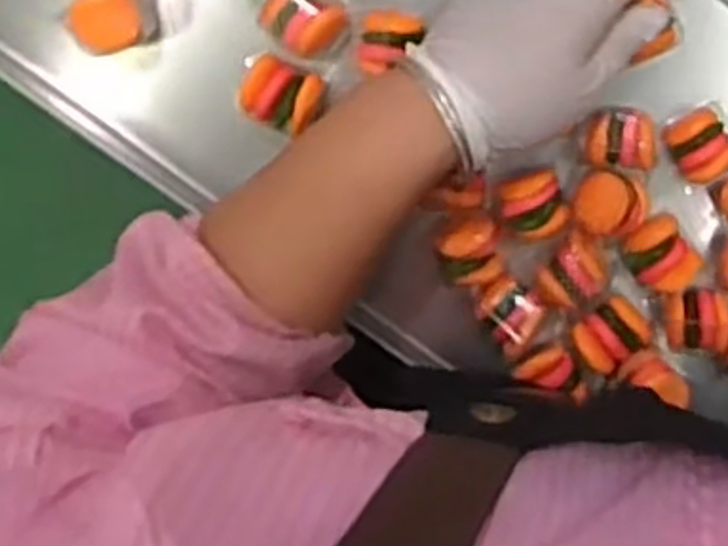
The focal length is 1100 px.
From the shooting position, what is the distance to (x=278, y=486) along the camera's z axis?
0.301 metres

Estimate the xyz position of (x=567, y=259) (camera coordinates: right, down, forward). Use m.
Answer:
(0.096, -0.006, 0.518)

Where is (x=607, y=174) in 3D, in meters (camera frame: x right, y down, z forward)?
(0.114, -0.046, 0.507)

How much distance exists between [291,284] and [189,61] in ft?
1.017

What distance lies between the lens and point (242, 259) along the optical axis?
455 mm

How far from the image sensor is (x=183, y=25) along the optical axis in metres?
0.715

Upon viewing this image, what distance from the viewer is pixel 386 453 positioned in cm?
32.6

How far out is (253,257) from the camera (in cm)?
45.5

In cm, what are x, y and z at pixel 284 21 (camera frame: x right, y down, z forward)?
(-3.5, -11.7, 52.1)

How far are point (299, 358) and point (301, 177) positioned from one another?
0.234 feet

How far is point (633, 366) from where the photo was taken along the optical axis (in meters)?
0.525

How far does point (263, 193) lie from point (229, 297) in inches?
1.75

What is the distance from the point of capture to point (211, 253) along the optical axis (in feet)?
1.488

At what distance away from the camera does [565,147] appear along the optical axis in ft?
1.771

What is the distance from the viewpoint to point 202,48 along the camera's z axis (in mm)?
721
